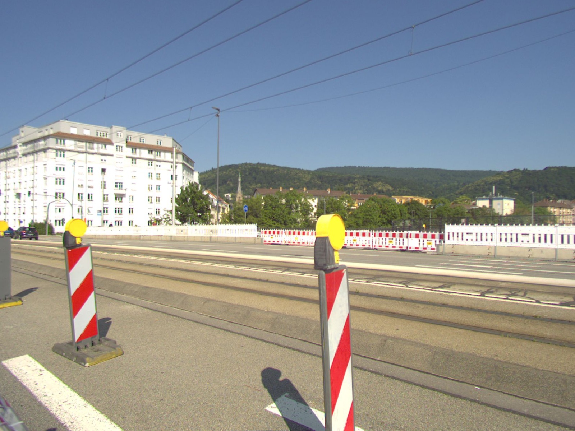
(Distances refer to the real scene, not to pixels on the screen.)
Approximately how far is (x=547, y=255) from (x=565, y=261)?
0.60m

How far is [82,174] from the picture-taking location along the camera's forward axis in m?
75.1

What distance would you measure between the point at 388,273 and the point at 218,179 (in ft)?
89.0

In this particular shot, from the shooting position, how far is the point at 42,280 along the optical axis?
8590 mm

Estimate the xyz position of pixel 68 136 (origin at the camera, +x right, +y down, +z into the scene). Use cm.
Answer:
(-4737, -1668, 7547)

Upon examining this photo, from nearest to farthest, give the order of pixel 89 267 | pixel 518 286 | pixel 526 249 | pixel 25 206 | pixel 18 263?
pixel 518 286
pixel 89 267
pixel 18 263
pixel 526 249
pixel 25 206

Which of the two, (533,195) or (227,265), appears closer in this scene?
(227,265)

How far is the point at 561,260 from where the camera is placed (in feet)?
49.5

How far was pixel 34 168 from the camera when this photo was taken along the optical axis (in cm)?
7487

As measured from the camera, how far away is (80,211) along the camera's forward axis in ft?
246

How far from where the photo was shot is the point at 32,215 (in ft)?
247

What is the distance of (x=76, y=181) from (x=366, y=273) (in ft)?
266

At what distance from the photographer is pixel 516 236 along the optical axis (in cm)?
1623

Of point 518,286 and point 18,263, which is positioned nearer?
point 518,286

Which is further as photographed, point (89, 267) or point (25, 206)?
point (25, 206)

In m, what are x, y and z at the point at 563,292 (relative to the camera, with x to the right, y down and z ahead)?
(4.89, 1.33, 6.61)

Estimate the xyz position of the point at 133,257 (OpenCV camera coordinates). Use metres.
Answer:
(-5.72, 1.51, 13.05)

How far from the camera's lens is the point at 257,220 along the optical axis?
79345 mm

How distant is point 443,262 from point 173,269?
32.3 feet

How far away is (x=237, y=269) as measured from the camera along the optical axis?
934cm

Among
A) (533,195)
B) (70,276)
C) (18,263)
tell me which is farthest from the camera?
(533,195)

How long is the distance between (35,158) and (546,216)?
8845 cm

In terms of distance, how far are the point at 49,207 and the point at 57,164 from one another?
8610mm
